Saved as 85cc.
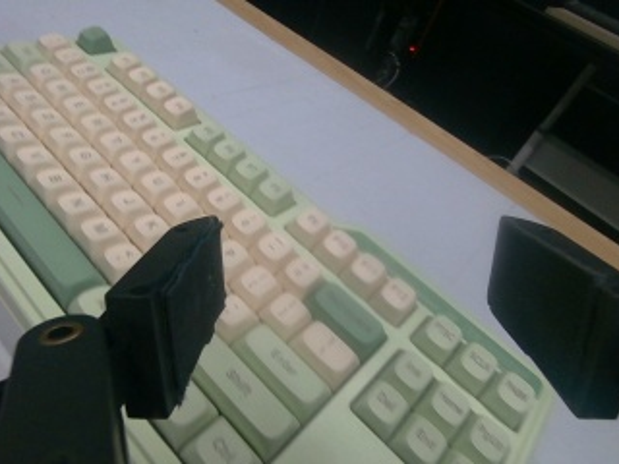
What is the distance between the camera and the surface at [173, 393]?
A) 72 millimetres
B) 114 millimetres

A

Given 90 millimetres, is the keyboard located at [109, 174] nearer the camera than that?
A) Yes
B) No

B

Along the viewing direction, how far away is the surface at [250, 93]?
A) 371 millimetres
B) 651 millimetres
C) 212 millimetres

A

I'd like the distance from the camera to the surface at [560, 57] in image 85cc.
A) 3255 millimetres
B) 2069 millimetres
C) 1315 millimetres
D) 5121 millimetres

C

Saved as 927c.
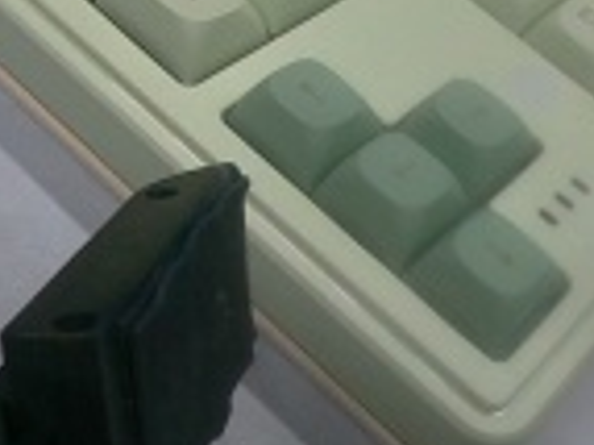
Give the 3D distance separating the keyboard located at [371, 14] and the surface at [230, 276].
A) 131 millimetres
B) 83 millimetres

B

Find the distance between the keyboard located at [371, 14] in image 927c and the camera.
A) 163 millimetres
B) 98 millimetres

A

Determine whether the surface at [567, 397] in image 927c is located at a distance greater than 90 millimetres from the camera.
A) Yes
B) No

A

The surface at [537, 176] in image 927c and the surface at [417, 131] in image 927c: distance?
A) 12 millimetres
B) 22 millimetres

B

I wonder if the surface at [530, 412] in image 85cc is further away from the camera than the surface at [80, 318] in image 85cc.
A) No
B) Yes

B

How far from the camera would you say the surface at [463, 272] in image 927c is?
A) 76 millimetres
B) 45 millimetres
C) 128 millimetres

C

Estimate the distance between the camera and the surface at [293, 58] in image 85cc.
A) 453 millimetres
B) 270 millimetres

A

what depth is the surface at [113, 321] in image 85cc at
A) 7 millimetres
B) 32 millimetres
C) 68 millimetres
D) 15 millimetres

C

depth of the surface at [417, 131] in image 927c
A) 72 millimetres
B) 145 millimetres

B

